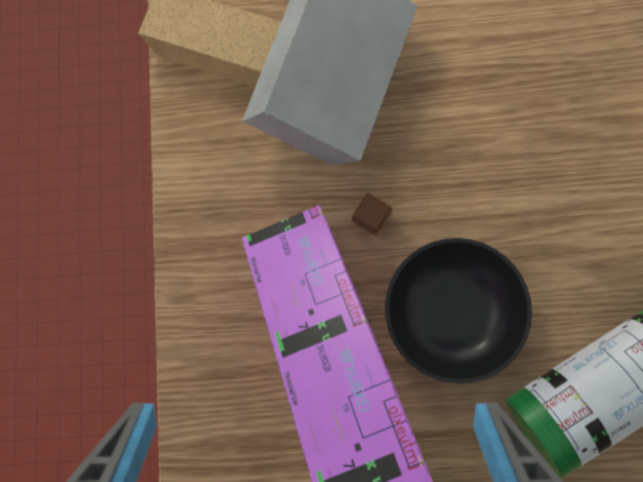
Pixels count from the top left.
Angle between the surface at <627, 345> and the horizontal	46°
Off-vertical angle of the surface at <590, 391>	66°
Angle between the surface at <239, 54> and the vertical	90°
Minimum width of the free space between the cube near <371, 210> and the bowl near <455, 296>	3cm
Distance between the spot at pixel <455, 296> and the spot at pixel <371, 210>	9cm
